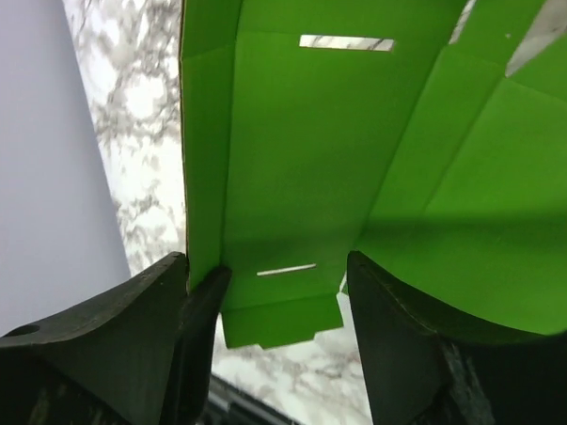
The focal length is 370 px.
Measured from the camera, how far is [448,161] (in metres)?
0.176

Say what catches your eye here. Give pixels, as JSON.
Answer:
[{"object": "paper box", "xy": [307, 153]}]

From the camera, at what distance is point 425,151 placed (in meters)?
0.172

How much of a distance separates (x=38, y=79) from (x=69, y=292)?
341mm

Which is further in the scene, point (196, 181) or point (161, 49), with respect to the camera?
point (161, 49)

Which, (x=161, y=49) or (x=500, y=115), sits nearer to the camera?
(x=500, y=115)

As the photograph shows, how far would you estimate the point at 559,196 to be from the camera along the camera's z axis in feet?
0.510

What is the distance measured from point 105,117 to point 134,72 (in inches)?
5.42

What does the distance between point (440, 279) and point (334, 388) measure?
0.507 feet

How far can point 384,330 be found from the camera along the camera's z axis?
0.096 m

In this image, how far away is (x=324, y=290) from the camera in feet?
0.726

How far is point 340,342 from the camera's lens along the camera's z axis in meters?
0.283

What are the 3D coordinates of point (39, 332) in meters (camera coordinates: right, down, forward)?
(-0.049, 0.024, 0.074)

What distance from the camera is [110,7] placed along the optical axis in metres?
0.446

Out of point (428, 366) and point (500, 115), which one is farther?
point (500, 115)

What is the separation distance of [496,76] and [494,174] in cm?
4.3

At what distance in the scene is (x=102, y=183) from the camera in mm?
626

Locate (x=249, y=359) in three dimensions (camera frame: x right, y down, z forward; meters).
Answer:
(-0.036, 0.157, 0.393)
